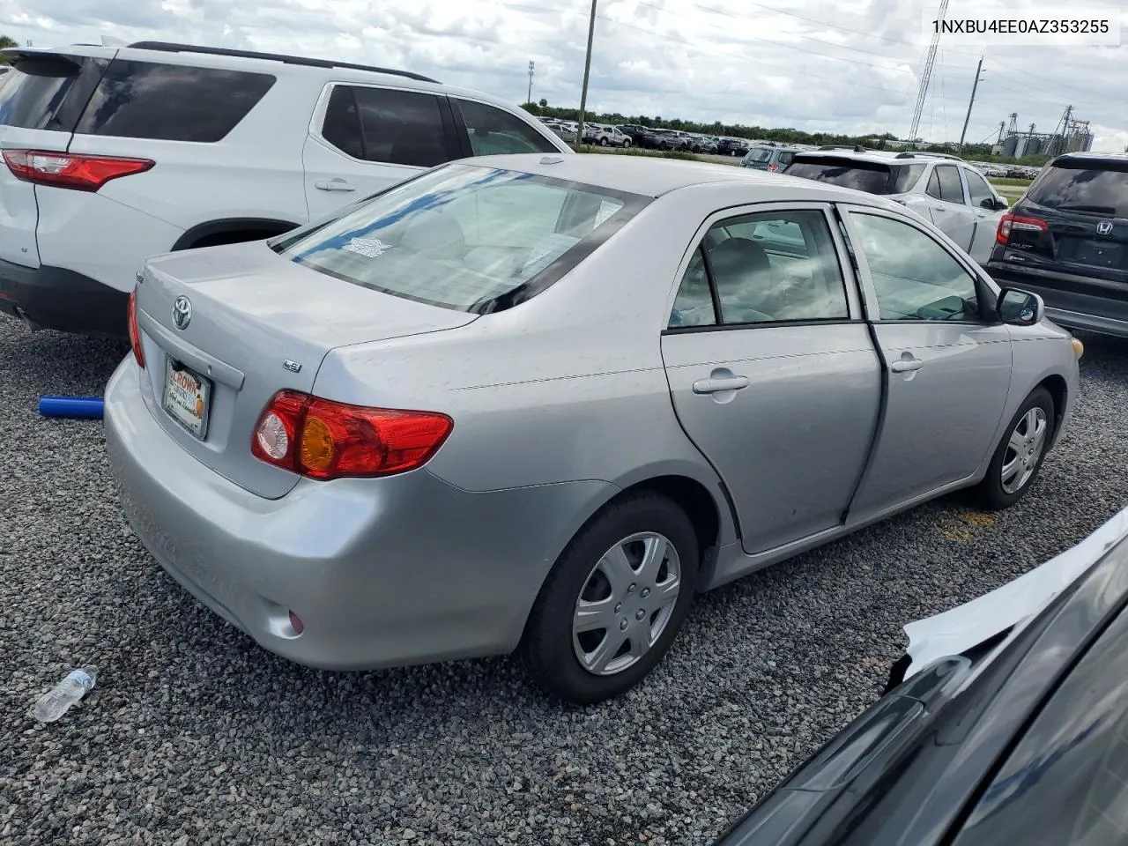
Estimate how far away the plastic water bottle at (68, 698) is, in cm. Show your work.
Opposite edges: (36, 720), (95, 667)
Actual size ≈ 22.5 cm
Apparent size = √((95 - 36)² + (720 - 667)²) = 79 px
Focal length ≈ 940 px
Distance from the camera = focal length · actual size / apparent size = 940 · 22.5 / 79 = 267.7 cm
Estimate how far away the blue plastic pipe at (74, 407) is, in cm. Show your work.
Opposite edges: (38, 406), (103, 409)
Actual size ≈ 33.0 cm
Apparent size = √((103 - 38)² + (409 - 406)²) = 65 px
Distance from the camera = focal length · actual size / apparent size = 940 · 33.0 / 65 = 477.2 cm
